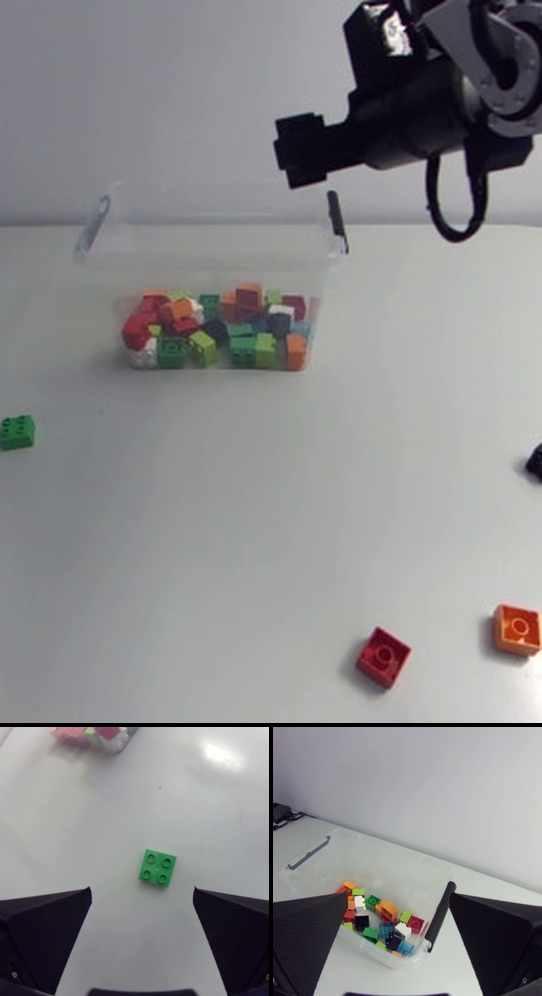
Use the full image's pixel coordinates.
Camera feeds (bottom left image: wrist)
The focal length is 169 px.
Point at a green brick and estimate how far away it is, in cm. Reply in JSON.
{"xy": [158, 867], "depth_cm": 16.5}
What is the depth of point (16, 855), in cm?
21.9
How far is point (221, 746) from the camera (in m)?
0.18
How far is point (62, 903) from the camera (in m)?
0.08
